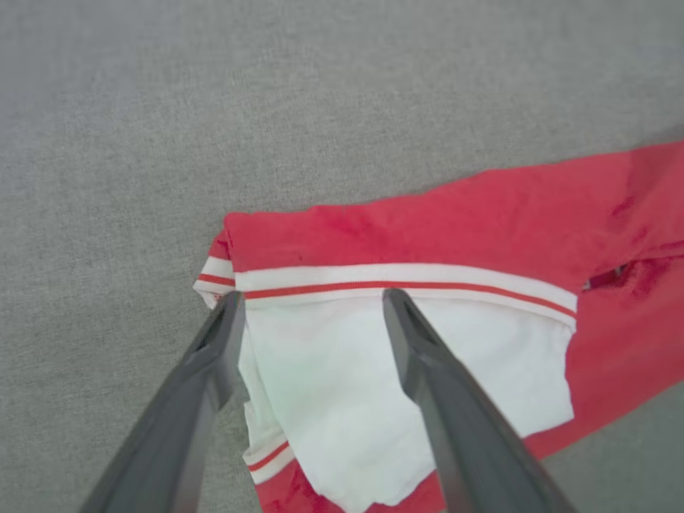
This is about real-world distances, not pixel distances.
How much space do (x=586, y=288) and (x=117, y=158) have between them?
0.865 feet

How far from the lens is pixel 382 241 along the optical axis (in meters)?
0.172

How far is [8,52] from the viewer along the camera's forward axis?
0.199m

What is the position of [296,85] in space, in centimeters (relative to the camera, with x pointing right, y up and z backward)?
(-2.8, 10.5, -21.0)

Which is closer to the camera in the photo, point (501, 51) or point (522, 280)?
point (522, 280)

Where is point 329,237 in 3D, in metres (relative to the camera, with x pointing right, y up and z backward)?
(-0.006, 0.009, -0.171)

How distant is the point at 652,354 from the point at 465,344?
111 mm

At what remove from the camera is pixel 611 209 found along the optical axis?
189 mm

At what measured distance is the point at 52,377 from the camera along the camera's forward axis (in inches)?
6.55

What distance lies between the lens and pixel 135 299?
0.579 feet

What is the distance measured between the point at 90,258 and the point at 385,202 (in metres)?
0.160

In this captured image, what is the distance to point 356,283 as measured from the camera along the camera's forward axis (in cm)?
16.6

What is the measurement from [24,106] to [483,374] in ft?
0.973

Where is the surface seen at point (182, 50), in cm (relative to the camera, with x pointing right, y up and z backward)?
(-10.0, 12.9, -20.8)

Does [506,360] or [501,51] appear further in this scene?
[501,51]

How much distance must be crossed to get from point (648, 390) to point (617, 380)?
34mm

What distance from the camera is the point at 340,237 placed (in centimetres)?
17.1

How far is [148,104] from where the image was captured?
7.78 inches

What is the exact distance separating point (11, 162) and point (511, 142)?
29.6 cm

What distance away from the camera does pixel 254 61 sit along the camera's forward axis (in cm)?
21.0

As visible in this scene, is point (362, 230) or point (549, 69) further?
point (549, 69)
